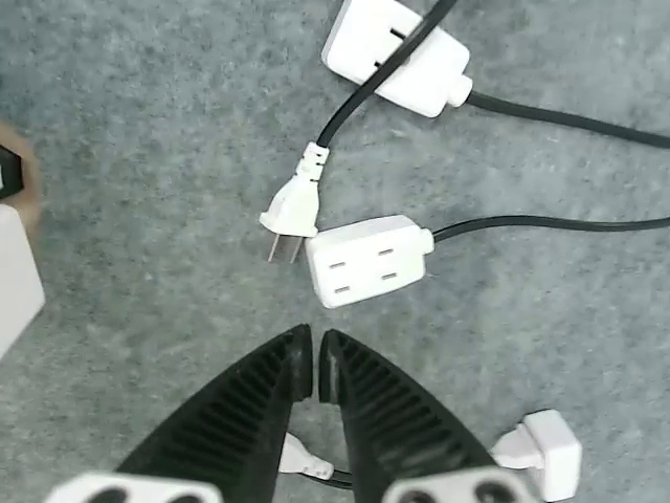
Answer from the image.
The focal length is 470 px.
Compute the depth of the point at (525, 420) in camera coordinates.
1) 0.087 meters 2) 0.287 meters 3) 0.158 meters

2)

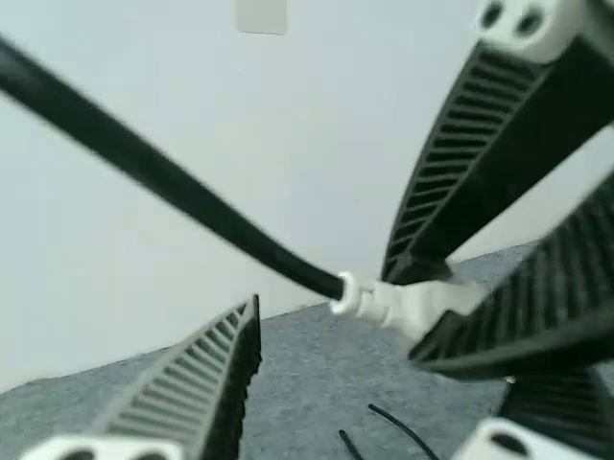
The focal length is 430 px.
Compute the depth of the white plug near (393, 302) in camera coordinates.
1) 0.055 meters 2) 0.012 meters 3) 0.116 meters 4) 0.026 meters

3)

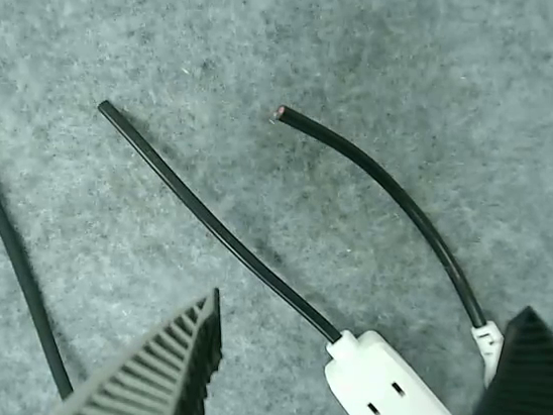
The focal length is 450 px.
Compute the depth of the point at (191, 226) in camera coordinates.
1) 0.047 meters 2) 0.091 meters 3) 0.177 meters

3)

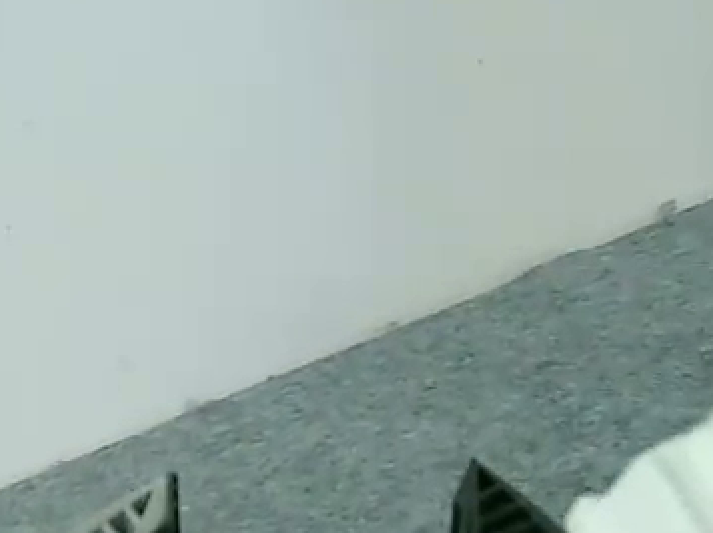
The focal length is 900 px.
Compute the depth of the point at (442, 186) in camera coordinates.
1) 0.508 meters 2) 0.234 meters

1)

